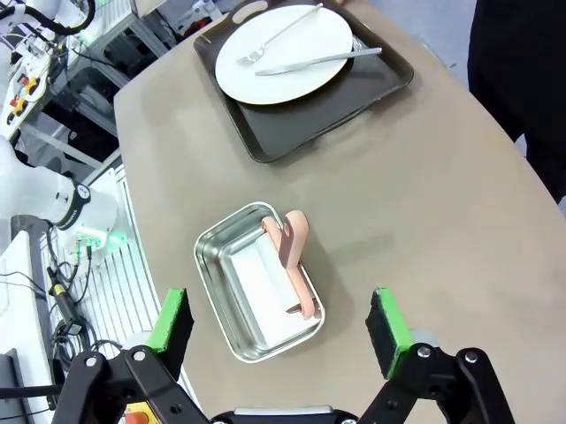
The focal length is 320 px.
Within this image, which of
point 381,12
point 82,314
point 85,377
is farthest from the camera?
point 82,314

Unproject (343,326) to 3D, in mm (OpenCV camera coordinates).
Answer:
(73, 136, 377)

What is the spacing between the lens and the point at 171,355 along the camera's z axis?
0.336ft

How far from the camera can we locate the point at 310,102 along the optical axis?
1.456ft

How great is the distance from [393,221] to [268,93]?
26.2 cm

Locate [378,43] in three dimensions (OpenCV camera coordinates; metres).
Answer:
(0.141, -0.262, 0.424)

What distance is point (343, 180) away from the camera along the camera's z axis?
0.414 meters

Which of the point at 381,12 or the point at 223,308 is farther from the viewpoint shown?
the point at 381,12

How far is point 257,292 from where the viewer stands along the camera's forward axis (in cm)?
40.5

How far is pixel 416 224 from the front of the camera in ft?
1.257

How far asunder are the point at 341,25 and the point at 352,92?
129 millimetres

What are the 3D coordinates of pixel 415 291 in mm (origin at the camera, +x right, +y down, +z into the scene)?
(161, 93, 367)

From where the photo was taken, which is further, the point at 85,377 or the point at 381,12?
the point at 381,12

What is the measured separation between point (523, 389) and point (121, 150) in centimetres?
73.6

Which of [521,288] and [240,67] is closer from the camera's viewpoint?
[521,288]

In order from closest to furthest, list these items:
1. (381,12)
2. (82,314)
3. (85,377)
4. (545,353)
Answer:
(85,377)
(545,353)
(381,12)
(82,314)

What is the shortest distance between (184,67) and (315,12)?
250mm

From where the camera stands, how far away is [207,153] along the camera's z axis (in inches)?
18.26

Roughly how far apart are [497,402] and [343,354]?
0.327 metres

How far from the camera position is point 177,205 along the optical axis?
0.457 meters

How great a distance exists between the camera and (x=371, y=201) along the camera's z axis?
0.401m

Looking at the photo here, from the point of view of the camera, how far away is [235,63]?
1.578 feet

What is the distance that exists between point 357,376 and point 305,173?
10.78 inches
